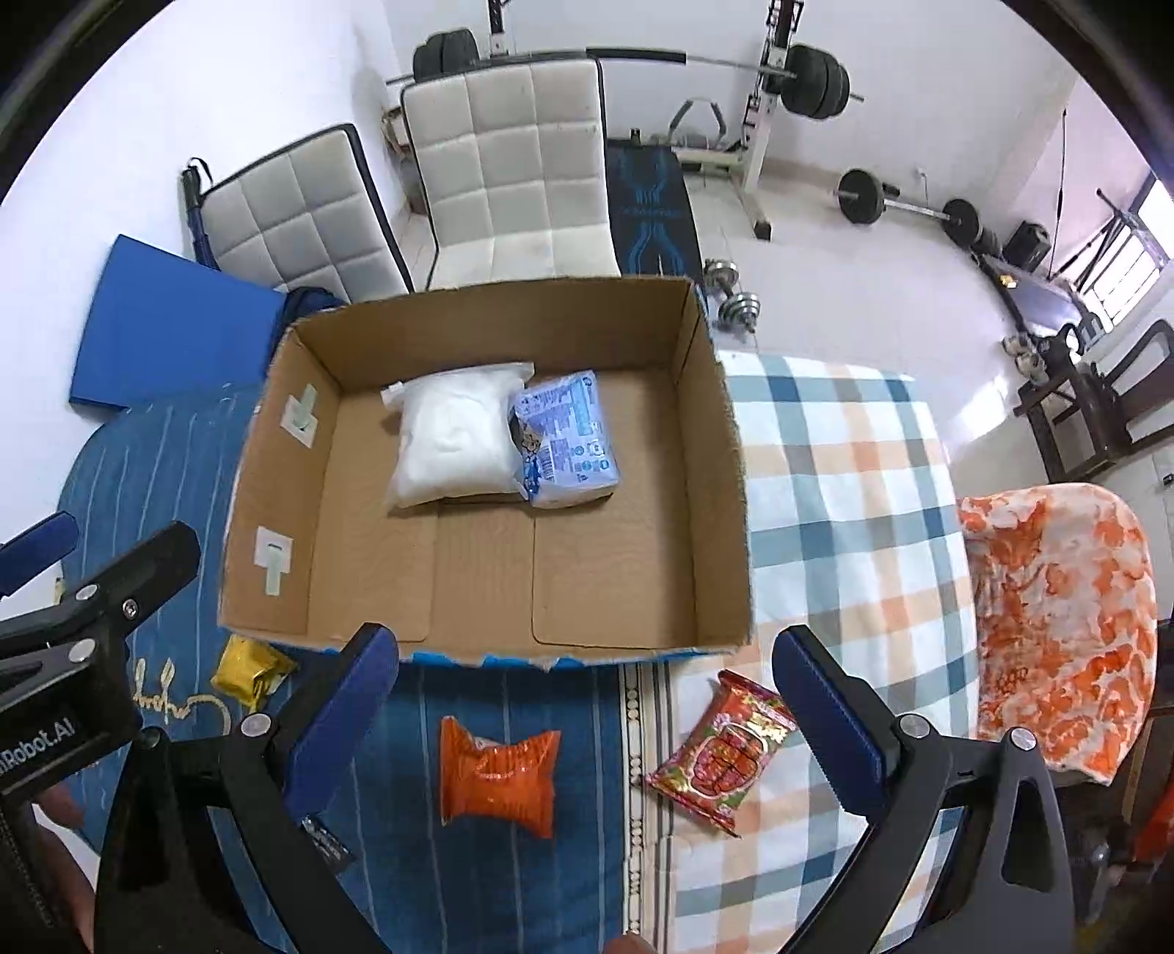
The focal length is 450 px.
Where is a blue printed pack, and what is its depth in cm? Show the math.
Pixel: (569, 465)
Edge pixels: (521, 451), (607, 431)
Apparent span = sqrt((607 - 521)**2 + (451 - 431)**2) = 88 px
Real span ~ 6.6 cm
Depth = focal length * real span / apparent span = 450 * 6.6 / 88 = 33.8 cm
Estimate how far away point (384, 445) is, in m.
0.373
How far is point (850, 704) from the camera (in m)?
0.071
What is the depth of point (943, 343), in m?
1.298
